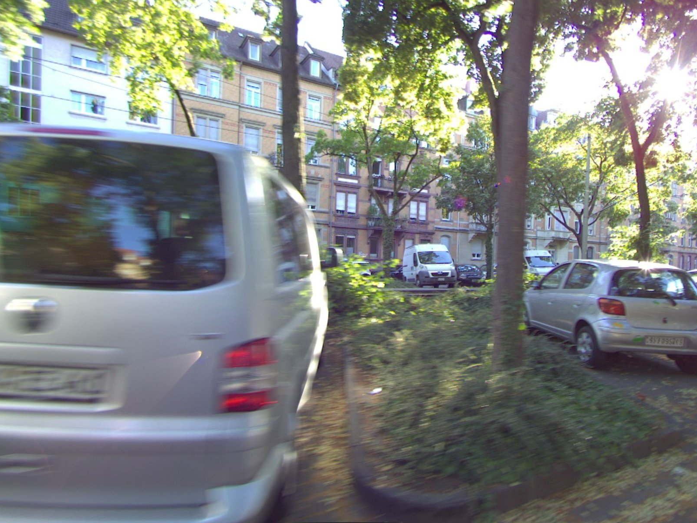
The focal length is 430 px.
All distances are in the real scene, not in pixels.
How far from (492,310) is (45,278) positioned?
3329 mm

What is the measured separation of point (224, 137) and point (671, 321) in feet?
20.8

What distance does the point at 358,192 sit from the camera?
126 feet

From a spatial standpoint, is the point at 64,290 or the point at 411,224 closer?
the point at 64,290

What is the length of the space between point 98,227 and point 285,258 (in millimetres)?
1063

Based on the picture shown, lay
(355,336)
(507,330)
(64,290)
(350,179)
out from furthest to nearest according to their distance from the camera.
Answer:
(350,179), (355,336), (507,330), (64,290)

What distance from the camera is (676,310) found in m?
5.68

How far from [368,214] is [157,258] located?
37131 millimetres

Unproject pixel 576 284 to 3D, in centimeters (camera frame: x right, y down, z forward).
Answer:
(341, 33, 638)

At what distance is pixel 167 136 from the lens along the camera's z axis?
5.79ft

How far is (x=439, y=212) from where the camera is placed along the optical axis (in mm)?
43219

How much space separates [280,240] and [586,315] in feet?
17.1

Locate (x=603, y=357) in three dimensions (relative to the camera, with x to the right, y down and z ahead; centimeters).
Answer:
(385, 140, 646)

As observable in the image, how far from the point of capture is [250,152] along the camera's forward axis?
199 centimetres

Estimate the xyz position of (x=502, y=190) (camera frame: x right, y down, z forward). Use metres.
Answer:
(1.37, -0.60, 3.80)

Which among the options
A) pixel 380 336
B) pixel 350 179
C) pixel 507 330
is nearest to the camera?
pixel 507 330

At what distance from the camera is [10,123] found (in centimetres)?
177

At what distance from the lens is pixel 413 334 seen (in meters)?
5.12

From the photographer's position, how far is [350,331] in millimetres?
6767

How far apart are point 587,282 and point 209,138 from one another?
19.6ft

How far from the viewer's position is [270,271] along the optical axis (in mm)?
1872

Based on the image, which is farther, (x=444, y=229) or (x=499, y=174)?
(x=444, y=229)

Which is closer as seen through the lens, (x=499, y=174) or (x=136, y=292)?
(x=136, y=292)
